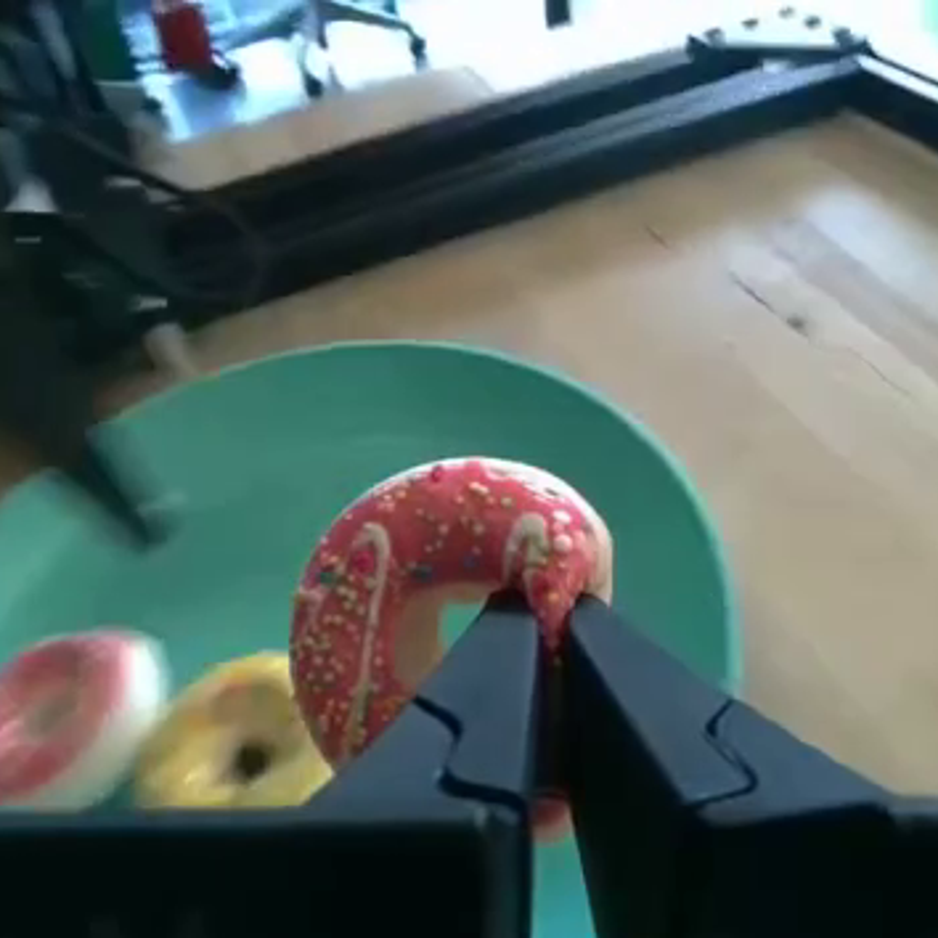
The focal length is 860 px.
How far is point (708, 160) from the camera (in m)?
0.356
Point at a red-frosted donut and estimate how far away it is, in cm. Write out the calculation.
Position in the image: (467, 528)
Endpoints: (293, 661), (583, 501)
Apparent span = sqrt((583 - 293)^2 + (661 - 501)^2) = 331 px
Real span ≈ 4.2 cm
Distance = focal length * real span / apparent span = 860 * 4.2 / 331 = 10.9 cm
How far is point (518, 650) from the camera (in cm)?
8.4
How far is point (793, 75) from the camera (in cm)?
36.7
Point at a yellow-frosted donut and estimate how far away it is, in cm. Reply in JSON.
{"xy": [231, 756], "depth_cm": 18.3}
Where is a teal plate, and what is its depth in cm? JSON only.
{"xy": [266, 441], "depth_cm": 25.6}
